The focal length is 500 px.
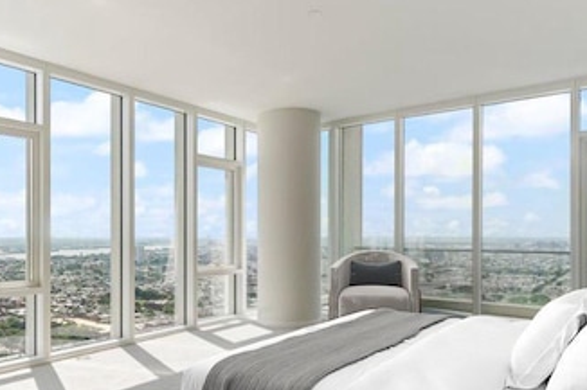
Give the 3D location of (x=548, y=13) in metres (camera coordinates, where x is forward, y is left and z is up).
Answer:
(3.76, -1.79, 1.27)

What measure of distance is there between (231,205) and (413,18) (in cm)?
365

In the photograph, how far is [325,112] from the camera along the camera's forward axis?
21.6ft

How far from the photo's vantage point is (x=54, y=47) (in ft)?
13.5

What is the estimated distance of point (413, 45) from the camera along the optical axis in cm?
431

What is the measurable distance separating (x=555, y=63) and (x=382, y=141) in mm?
2243

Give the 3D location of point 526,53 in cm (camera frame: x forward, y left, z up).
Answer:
(456, -200, 121)

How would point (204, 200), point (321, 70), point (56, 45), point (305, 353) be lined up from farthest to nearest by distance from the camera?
point (204, 200)
point (321, 70)
point (56, 45)
point (305, 353)

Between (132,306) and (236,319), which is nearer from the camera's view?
(132,306)

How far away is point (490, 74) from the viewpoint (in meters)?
5.15

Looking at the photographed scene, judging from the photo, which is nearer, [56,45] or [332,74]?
[56,45]

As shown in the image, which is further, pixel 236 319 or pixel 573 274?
pixel 236 319

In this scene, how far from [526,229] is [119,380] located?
14.4 ft

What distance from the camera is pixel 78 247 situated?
469 cm

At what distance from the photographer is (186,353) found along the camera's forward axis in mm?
4654

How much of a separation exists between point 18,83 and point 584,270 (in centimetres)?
570

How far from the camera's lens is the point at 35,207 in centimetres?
436

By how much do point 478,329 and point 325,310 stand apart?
4.10 metres

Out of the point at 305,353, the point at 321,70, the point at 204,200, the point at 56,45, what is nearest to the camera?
the point at 305,353

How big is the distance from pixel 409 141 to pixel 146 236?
3.42m

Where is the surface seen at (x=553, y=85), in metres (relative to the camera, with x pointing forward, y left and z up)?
(5.43, -2.66, 1.11)

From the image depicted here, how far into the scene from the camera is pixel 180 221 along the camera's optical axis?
229 inches

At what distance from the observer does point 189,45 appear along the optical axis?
13.6ft
